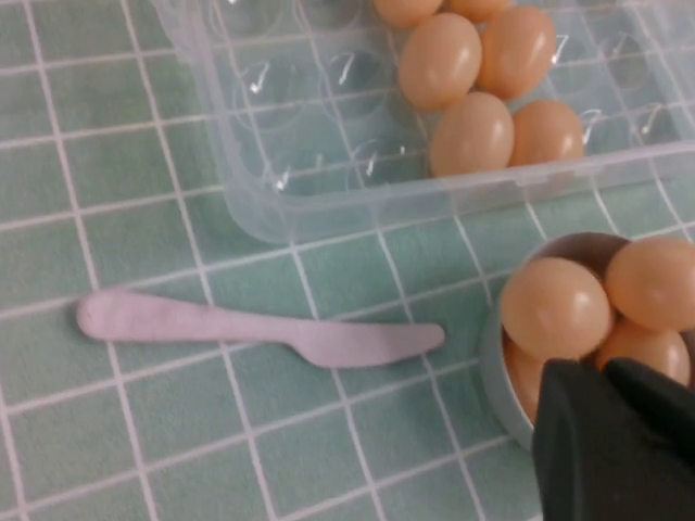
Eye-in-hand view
Q: distance pixel x=601, y=249 and the bowl located at x=504, y=384
A: I'd say 3.2 in.
Q: distance from pixel x=417, y=442 to pixel x=62, y=227?
A: approx 7.4 in
Q: Give the depth of the bowl located at x=504, y=384 relative to the camera.
A: 11.5 in from the camera.
Q: camera to pixel x=62, y=227 distance pls
A: Approximately 11.8 in.
Q: How far is pixel x=488, y=467 from me, looking through this camera?
A: Somewhere near 12.1 in.
Q: Say the depth of pixel x=417, y=442.
A: 11.9 in or so.
